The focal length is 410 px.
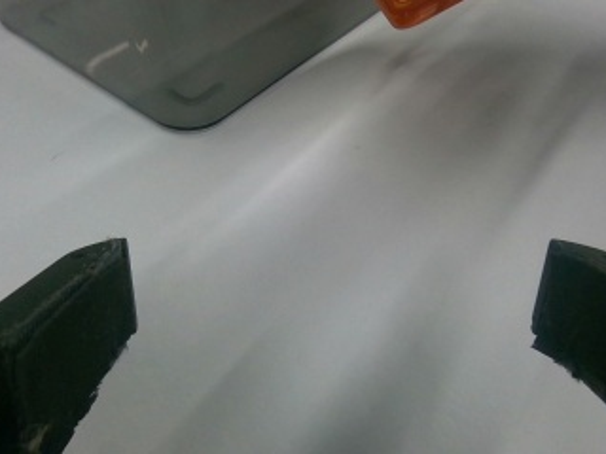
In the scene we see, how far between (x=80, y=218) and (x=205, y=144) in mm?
60

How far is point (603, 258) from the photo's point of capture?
72 mm

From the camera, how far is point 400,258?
0.153 meters

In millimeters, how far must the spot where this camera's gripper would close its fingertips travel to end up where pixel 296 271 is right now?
37

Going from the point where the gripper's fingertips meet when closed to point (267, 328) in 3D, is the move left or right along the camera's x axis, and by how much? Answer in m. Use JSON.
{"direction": "left", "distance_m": 0.020}

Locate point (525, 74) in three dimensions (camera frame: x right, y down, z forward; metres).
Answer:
(0.125, -0.086, 0.231)

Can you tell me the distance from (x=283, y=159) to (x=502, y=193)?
95 mm

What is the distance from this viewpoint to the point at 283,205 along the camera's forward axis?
0.164 m

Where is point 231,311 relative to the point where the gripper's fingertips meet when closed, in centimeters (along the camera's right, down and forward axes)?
(-3.2, 2.2, 2.4)

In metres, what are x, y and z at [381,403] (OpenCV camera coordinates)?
(0.023, 0.053, 0.123)

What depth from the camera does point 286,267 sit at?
14.8 centimetres

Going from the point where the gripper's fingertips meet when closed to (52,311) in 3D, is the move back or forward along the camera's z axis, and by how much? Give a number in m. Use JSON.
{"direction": "back", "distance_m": 0.050}

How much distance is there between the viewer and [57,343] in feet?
0.208

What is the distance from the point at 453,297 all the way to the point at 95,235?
0.432 feet

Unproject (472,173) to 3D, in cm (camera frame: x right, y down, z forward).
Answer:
(7.5, -2.4, 18.2)

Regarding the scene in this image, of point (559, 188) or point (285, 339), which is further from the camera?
point (559, 188)

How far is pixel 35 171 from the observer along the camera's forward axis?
16.5 cm

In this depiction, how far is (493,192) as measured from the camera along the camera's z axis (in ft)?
0.579

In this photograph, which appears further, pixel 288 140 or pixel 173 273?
pixel 288 140

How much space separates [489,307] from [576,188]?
0.081m

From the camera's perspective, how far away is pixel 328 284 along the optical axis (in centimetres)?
14.5

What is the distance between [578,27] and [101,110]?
0.294 m

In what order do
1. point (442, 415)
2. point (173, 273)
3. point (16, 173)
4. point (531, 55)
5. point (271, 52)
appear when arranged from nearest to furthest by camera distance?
point (442, 415)
point (173, 273)
point (16, 173)
point (271, 52)
point (531, 55)

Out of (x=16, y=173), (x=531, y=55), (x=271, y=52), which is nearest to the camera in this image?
(x=16, y=173)

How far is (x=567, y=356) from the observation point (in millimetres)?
74

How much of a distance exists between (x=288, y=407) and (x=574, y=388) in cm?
9.0
